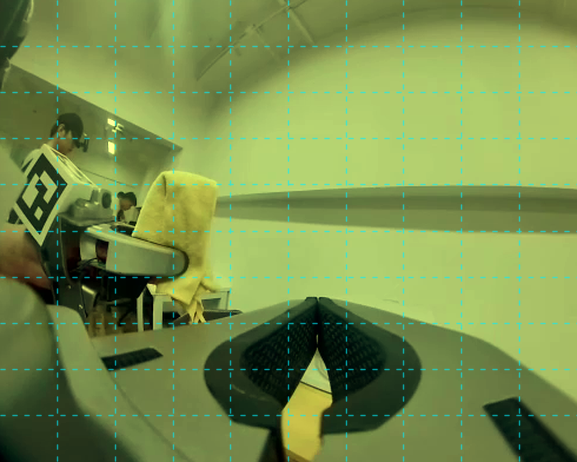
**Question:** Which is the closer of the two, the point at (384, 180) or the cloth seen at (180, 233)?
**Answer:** The cloth seen at (180, 233)

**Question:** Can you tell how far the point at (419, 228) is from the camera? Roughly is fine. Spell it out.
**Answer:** Six hundred seventy-two millimetres

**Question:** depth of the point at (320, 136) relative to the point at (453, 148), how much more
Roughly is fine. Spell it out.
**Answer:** Four hundred twenty-two millimetres

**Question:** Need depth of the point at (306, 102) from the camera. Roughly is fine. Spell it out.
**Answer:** One thousand thirty-nine millimetres

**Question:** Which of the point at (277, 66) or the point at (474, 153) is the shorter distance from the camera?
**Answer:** The point at (474, 153)

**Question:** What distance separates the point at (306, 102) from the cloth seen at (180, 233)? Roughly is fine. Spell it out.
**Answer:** One thousand two hundred sixty-seven millimetres

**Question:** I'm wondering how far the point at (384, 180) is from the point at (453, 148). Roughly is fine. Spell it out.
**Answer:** Three hundred thirty-two millimetres

